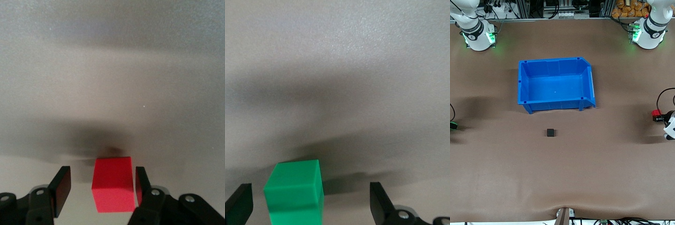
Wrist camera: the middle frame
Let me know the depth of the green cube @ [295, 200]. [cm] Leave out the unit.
13.3
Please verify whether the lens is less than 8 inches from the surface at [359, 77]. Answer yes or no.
yes
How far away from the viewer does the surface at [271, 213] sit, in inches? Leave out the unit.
5.3
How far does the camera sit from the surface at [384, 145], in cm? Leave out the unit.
15.9
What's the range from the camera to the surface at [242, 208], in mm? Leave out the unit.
127
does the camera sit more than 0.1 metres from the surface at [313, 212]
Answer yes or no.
yes
